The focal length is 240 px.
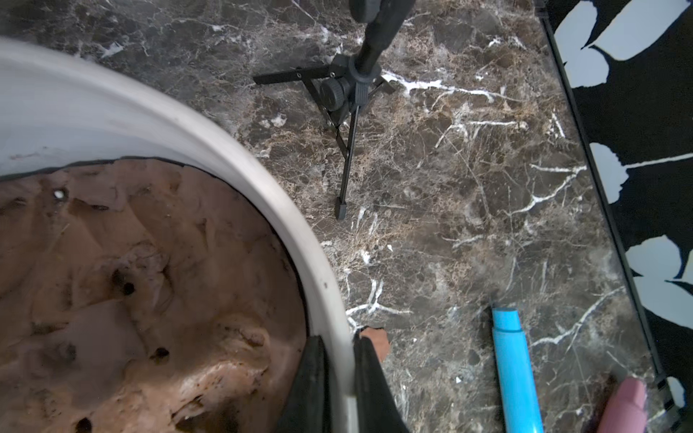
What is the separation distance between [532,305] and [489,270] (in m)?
0.077

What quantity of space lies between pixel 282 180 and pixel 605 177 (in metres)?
0.574

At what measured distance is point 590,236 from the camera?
0.361 meters

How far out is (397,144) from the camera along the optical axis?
11.61 inches

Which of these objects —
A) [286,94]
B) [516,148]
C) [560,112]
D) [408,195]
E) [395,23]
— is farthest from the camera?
[560,112]

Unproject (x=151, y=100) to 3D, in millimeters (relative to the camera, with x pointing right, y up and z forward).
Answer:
(-53, 29, 68)

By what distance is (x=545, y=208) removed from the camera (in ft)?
1.132

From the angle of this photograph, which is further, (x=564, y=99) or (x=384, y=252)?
(x=564, y=99)

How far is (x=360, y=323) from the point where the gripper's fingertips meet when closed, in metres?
0.168

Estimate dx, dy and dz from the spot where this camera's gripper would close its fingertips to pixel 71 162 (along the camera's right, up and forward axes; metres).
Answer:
(-0.121, 0.070, 0.014)

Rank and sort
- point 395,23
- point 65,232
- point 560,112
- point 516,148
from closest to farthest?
point 65,232 < point 395,23 < point 516,148 < point 560,112

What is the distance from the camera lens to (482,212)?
1.032 feet

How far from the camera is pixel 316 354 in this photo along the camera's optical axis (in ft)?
0.264

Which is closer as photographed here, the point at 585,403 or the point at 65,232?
the point at 65,232

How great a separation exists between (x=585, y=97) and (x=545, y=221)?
0.283 metres

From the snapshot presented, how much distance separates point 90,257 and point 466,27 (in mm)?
470

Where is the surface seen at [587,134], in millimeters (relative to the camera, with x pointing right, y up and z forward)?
(461, 131, 452)

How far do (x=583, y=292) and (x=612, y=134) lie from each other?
0.914 feet

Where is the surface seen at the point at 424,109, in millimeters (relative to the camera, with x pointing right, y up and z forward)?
(108, 121, 313)

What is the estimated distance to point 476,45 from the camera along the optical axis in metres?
0.355

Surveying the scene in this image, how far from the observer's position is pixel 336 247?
0.257 meters

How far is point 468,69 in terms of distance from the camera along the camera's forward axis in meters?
0.344

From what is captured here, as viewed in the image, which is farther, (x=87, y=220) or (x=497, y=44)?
(x=497, y=44)

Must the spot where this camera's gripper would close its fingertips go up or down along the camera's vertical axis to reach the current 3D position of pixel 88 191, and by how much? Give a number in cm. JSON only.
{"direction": "up", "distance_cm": 5.8}

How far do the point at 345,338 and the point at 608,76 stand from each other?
0.619 meters

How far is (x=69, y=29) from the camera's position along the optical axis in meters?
0.219

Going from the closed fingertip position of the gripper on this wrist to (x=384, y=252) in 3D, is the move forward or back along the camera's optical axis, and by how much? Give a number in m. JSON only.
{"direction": "forward", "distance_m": 0.175}
